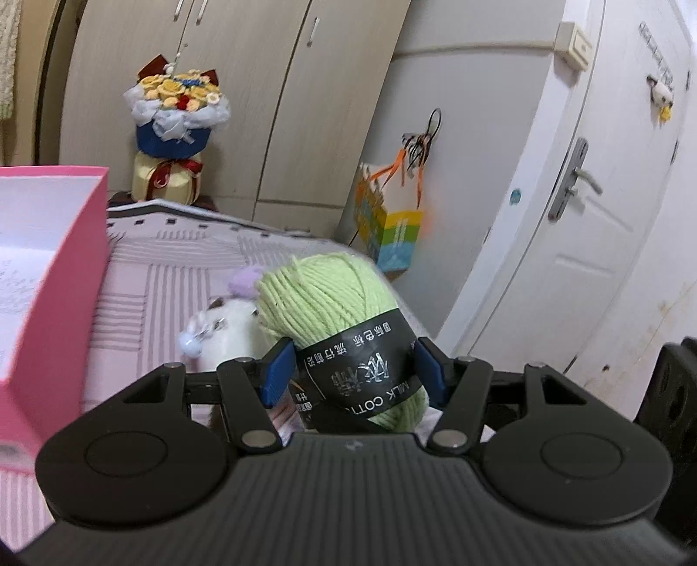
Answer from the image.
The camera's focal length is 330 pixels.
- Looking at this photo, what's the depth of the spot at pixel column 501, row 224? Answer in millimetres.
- 644 mm
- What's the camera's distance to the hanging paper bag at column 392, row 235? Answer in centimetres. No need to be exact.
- 80 cm
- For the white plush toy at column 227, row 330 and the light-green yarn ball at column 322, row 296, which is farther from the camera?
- The white plush toy
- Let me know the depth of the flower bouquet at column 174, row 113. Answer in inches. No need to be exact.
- 22 in
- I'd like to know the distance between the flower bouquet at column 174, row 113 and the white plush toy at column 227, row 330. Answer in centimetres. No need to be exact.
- 59 cm
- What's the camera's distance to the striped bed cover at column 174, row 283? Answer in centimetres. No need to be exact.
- 32 cm
